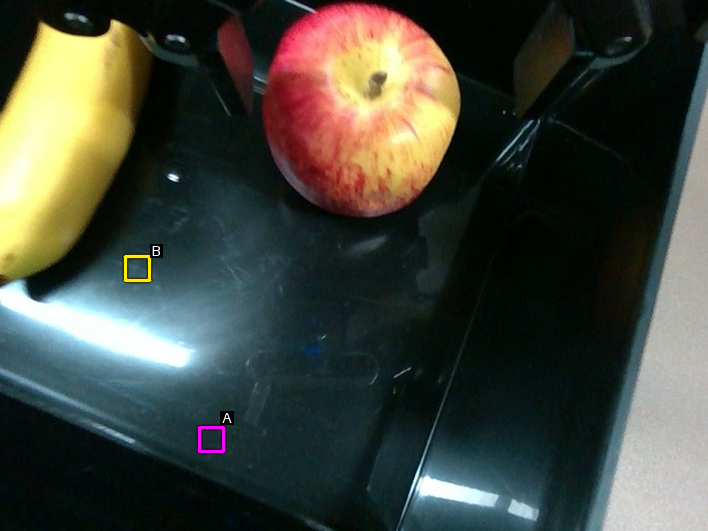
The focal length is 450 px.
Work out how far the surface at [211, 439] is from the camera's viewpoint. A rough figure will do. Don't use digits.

One hundred eighty millimetres

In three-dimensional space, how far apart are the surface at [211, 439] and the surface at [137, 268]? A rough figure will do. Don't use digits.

Seventy-eight millimetres

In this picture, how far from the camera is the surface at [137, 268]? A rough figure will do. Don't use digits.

One hundred ninety-two millimetres

